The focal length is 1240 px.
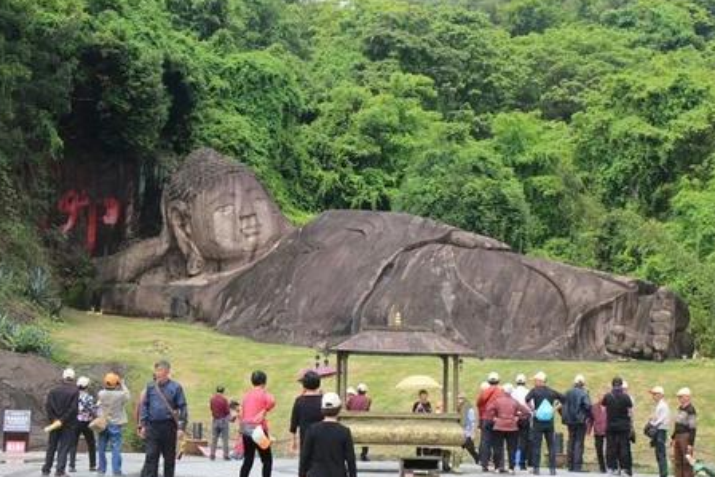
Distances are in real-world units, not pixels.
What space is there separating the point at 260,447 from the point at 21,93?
29584 mm

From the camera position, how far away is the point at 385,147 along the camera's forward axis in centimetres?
5868

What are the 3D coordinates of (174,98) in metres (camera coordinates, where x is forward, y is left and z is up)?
(49.44, 7.26, 5.58)

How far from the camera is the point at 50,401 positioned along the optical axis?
19.3 metres

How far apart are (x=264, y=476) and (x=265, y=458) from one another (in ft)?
2.05

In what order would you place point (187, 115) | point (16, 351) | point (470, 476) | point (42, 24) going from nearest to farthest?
point (470, 476)
point (16, 351)
point (42, 24)
point (187, 115)

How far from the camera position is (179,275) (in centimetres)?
4245

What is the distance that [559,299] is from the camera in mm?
35932

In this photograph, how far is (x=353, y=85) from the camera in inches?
2402

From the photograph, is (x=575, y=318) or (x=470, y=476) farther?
(x=575, y=318)

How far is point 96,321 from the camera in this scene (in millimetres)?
40469

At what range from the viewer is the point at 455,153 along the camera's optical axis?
53350 millimetres

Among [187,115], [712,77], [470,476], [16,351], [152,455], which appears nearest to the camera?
[152,455]

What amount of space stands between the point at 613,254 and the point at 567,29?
96.2 ft

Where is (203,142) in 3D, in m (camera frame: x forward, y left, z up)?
(50.51, 6.26, 3.89)

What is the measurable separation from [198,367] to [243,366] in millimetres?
1228

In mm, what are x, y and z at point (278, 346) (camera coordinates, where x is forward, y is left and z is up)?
(36858, 2355, -3234)

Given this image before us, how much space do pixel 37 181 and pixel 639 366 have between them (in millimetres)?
23373

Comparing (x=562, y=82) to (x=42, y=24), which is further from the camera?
(x=562, y=82)

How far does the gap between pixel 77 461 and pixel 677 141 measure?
38.1m

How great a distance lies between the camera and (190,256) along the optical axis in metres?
42.1

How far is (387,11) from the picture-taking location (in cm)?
6909

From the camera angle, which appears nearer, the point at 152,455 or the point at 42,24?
the point at 152,455
